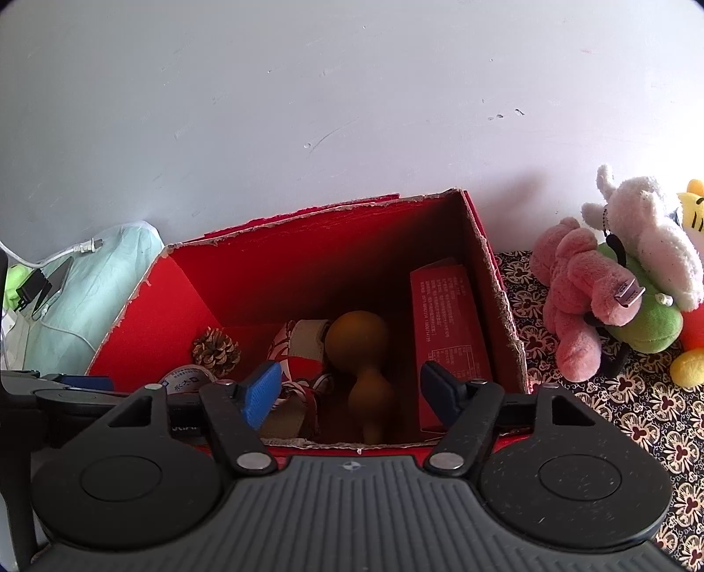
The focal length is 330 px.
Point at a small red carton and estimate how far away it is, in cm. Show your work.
Pixel: (445, 318)
Opposite edges: (415, 347), (484, 343)
Apparent size = sqrt((484 - 415)**2 + (347 - 343)**2) = 69 px
Physical size ~ 4.5 cm
Depth = focal length * physical size / apparent size = 330 * 4.5 / 69 = 21.5 cm
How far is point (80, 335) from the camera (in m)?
0.29
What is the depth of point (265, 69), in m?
0.28
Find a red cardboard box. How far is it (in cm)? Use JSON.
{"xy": [319, 263], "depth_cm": 30.9}
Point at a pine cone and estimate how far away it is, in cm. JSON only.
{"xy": [214, 350], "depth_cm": 31.8}
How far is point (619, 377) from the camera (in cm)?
22.4
